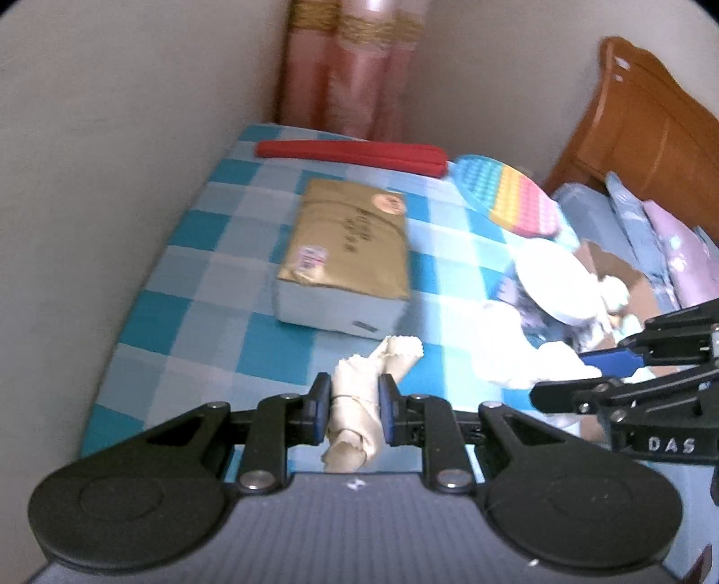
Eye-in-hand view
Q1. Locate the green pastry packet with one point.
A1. The camera can't see the green pastry packet from here.

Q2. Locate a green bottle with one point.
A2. I'd need a view that shows the green bottle, and this one doesn't.

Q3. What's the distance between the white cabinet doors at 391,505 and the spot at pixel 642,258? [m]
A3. This photo doesn't show any white cabinet doors.

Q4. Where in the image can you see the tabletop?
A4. 189,279

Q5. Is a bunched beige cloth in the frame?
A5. Yep.

